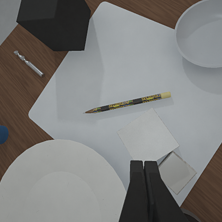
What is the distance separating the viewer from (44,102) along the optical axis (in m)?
0.312

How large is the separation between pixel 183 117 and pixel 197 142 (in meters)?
0.039

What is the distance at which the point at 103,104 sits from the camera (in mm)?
271

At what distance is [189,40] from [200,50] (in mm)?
24

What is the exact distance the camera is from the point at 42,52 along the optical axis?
0.336 meters

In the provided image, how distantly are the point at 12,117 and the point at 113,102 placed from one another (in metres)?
0.207

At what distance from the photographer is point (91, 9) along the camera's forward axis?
31.6cm

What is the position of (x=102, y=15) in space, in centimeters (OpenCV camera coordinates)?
(-1.6, -17.8, 30.4)

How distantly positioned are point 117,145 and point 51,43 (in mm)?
211

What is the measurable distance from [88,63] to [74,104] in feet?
0.252

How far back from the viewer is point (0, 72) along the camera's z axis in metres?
0.364

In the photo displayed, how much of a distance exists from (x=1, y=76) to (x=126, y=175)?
1.068 feet

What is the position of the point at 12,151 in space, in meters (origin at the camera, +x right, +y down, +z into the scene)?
(-0.182, 0.076, 0.316)

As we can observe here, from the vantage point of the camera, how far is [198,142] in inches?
8.45

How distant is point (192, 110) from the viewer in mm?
224

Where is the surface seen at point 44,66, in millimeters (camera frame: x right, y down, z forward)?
(-128, -86, 328)

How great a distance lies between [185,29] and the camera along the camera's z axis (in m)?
0.239

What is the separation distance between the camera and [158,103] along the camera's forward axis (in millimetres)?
241
